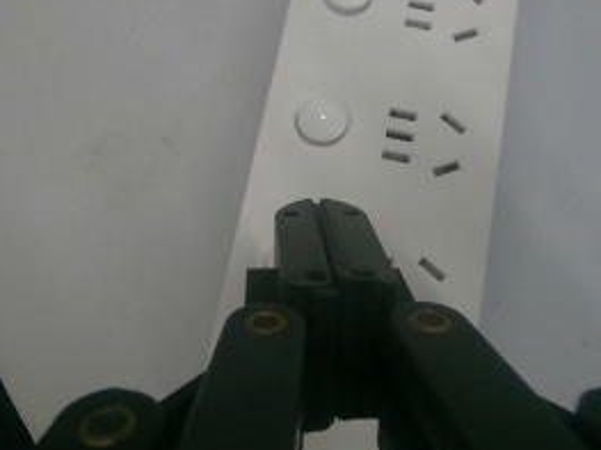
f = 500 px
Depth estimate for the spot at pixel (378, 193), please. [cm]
It's roughly 13.7 cm from the lens.
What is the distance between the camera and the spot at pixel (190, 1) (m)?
Roughly 0.179 m.
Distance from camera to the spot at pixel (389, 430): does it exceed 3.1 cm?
Yes.
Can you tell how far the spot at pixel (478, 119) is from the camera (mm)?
Roughly 142 mm from the viewpoint.
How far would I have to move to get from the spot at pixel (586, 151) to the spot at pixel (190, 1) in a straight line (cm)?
That's roughly 15.1 cm.
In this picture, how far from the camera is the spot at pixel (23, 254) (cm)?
Roughly 15.9 cm.
